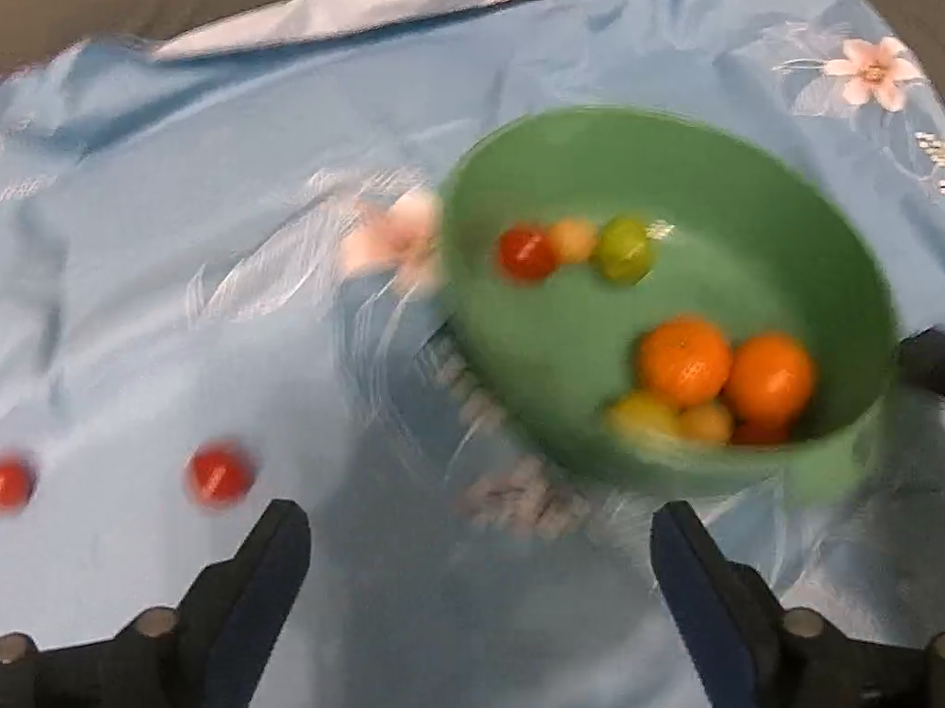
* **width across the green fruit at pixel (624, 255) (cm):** 3.1
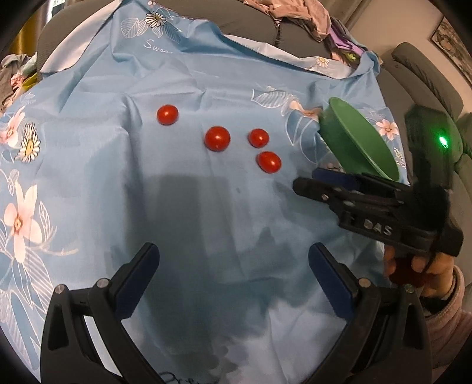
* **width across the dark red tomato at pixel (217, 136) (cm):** 3.0
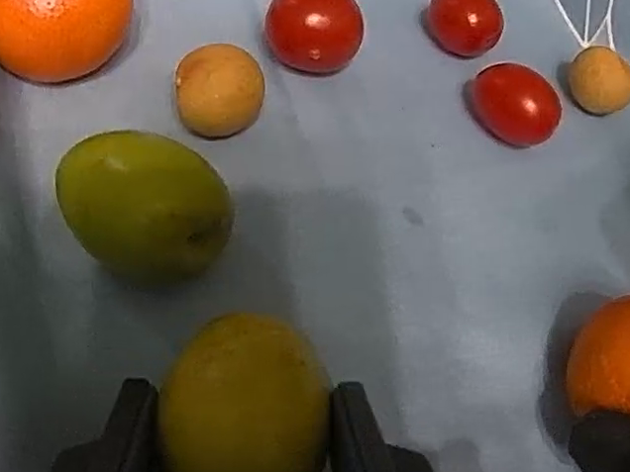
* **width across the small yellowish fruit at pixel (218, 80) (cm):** 2.4
